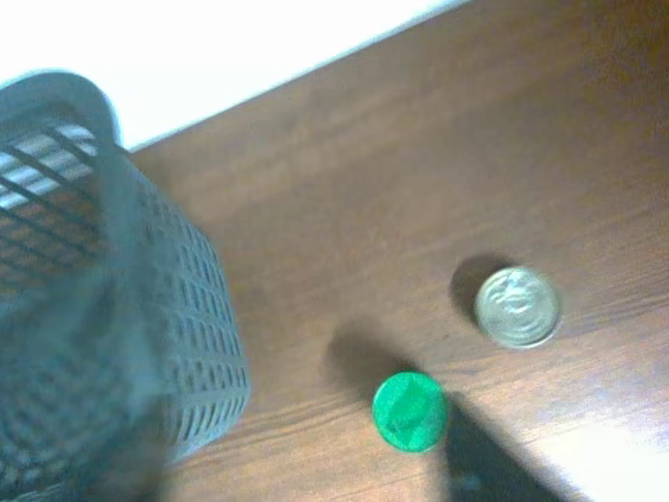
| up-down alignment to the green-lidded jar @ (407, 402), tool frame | 8.2 inches down. |
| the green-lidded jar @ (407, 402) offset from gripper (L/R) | 3.2 inches right. |
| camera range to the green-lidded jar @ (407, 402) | 15.2 inches. |
